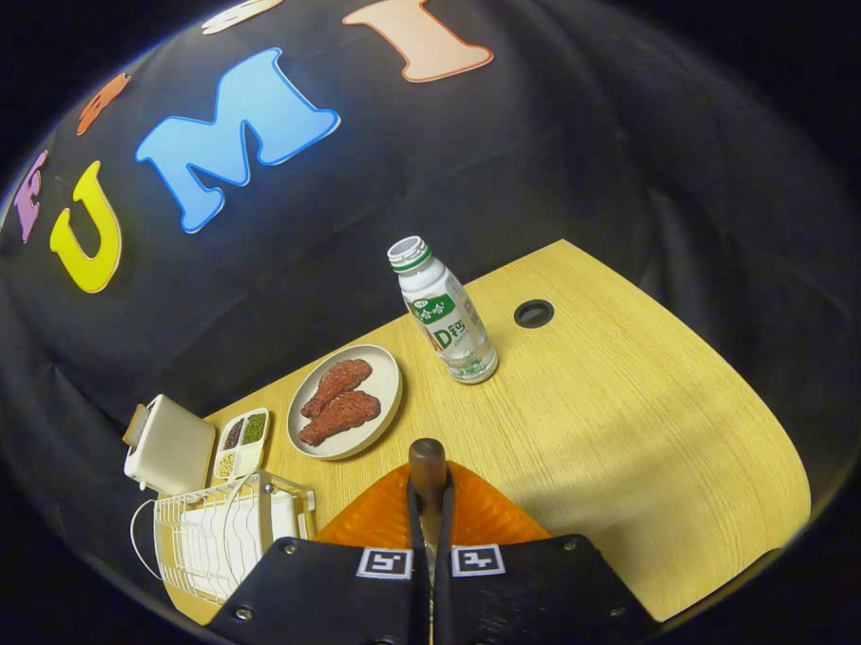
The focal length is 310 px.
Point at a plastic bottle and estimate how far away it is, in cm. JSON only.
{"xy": [438, 303], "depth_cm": 27.4}
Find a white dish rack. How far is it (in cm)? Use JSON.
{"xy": [219, 523], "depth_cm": 32.6}
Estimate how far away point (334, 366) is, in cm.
48.5
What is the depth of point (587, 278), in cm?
42.7
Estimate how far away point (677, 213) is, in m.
0.452
